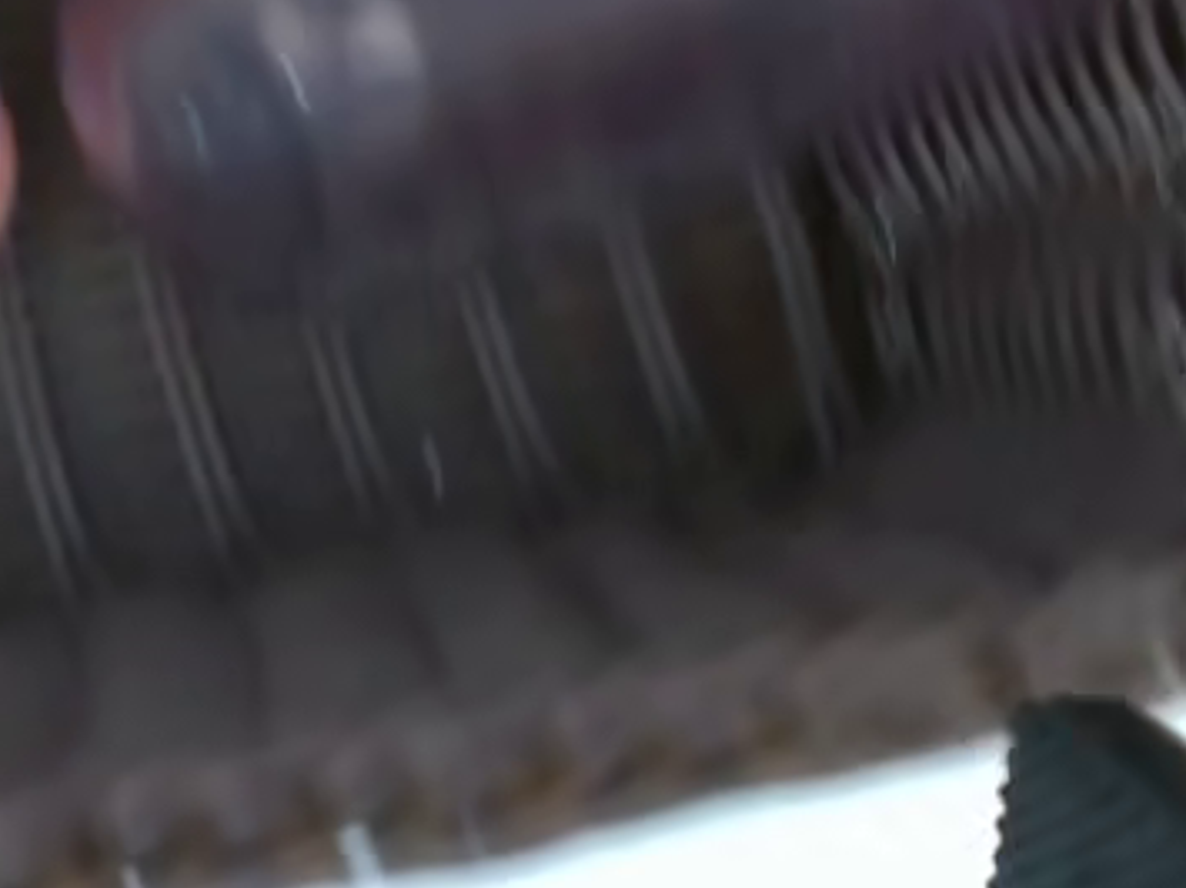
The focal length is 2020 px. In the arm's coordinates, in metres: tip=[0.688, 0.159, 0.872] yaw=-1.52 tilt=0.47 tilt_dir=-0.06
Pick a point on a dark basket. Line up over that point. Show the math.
Dark basket: at (111, 552)
Going straight down, the gripper lands at: (300, 568)
Offset right in the image ~ -0.026 m
Offset up in the image ~ 0.002 m
Image right, in the arm's axes = (cos(yaw), sin(yaw)) = (cos(-1.52), sin(-1.52)) = (0.051, -0.999)
Image up, in the arm's axes = (-sin(yaw), cos(yaw)) = (0.999, 0.051)
Move = offset right * image right + offset up * image up = -0.026 * (0.051, -0.999) + 0.002 * (0.999, 0.051) = (0.001, 0.026) m
Target = tip + move = (0.688, 0.159) + (0.001, 0.026) = (0.689, 0.185) m
Length of the move = sqrt(0.001**2 + 0.026**2) = 0.026 m
Lined up before moving (within 0.02 m)? 0.026 >= 0.02, so no
